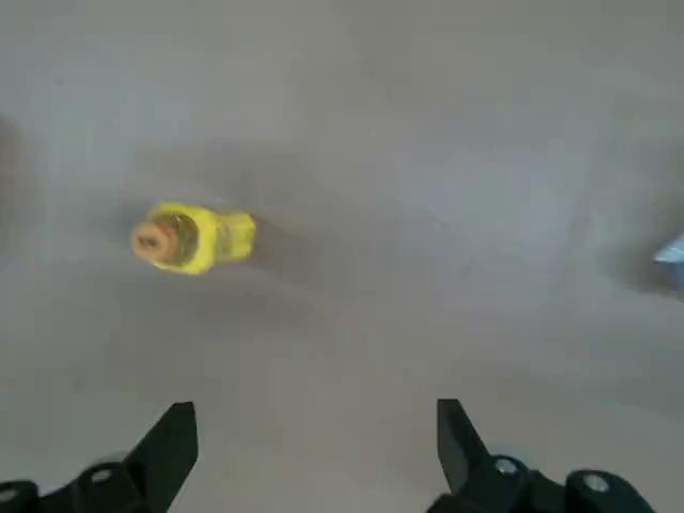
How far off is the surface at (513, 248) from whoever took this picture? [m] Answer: 0.524
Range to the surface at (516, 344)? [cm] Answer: 53.5
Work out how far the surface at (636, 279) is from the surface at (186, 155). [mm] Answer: 593
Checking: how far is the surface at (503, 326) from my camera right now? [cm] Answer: 53.3
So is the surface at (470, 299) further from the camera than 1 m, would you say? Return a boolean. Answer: false
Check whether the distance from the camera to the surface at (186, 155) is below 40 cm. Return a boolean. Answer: false
